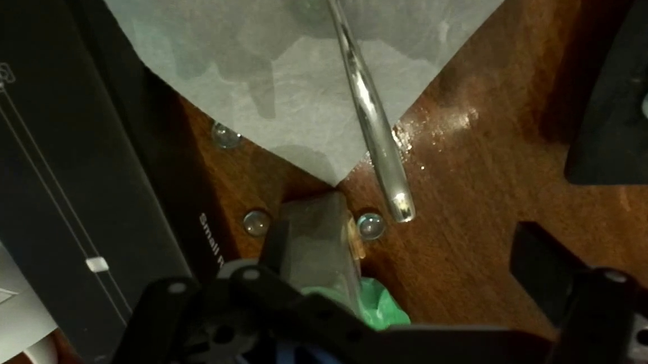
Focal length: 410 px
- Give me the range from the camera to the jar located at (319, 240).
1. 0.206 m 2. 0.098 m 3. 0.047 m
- 1. 0.206 m
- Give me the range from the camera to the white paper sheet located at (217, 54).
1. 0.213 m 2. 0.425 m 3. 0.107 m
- 1. 0.213 m
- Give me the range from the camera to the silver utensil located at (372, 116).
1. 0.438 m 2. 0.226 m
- 2. 0.226 m
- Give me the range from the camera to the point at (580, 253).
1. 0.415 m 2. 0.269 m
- 2. 0.269 m
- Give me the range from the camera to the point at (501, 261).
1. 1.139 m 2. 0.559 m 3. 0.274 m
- 3. 0.274 m
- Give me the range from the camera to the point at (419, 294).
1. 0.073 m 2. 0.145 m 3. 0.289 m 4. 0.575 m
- 3. 0.289 m
